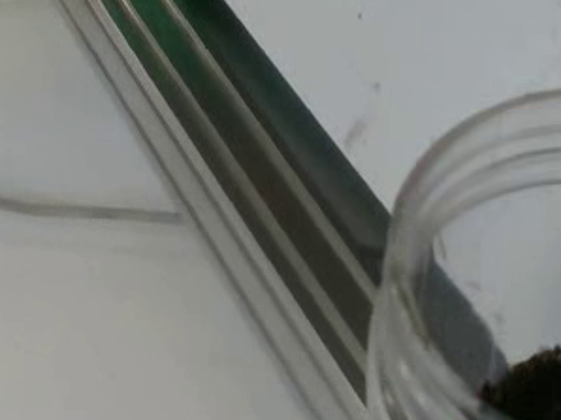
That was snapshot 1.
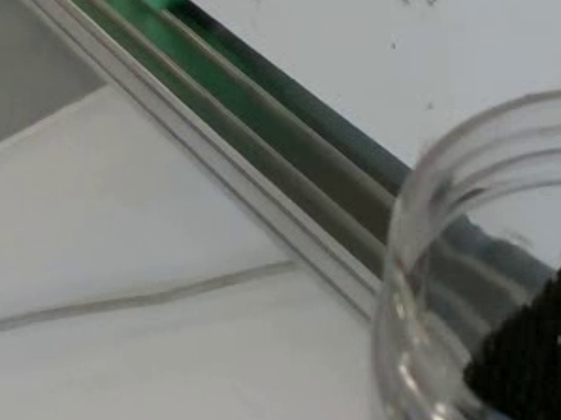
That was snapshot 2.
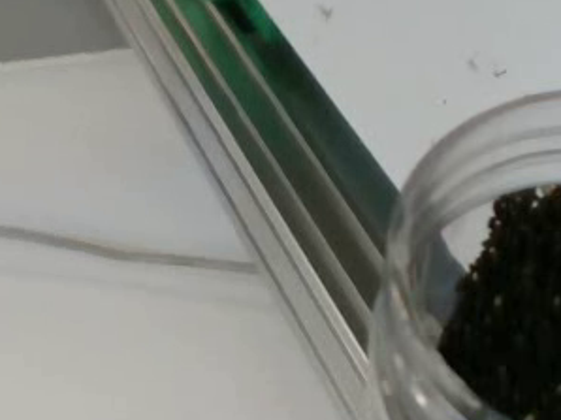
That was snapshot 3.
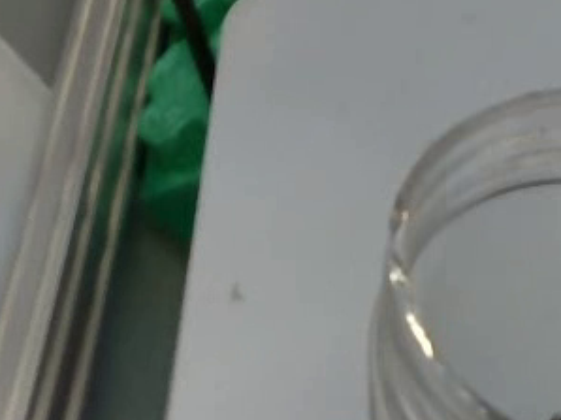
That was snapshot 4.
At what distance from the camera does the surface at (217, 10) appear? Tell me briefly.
Somewhere near 99.6 centimetres.
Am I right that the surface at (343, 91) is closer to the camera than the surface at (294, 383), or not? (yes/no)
No
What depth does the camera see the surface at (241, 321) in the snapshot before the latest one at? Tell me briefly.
It's roughly 75.1 centimetres from the lens.
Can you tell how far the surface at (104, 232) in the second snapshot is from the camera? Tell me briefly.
Maybe 80.3 centimetres.
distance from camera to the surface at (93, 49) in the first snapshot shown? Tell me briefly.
Somewhere near 81.1 centimetres.
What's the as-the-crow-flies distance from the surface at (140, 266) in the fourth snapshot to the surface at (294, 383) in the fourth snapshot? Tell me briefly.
Just about 42.8 centimetres.
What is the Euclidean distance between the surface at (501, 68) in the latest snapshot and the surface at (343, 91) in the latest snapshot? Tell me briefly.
Around 11.3 centimetres.
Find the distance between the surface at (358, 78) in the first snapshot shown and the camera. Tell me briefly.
Around 47.4 centimetres.
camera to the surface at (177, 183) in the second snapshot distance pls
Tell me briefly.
That's 82.5 centimetres.
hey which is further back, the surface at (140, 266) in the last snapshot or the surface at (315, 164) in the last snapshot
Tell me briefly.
The surface at (140, 266) in the last snapshot, by depth.
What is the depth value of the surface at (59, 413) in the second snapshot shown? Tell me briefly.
Roughly 69.9 centimetres from the viewpoint.
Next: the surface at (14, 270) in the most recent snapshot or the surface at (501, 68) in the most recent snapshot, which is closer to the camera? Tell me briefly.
That's the surface at (501, 68) in the most recent snapshot.
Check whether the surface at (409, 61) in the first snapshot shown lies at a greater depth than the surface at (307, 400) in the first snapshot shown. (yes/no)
No
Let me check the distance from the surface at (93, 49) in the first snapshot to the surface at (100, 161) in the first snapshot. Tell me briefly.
Close to 8.9 centimetres.
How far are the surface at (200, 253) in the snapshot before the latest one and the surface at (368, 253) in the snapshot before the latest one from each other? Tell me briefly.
Estimated: 14.1 centimetres.
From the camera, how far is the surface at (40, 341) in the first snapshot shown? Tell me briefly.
Looks like 65.9 centimetres.
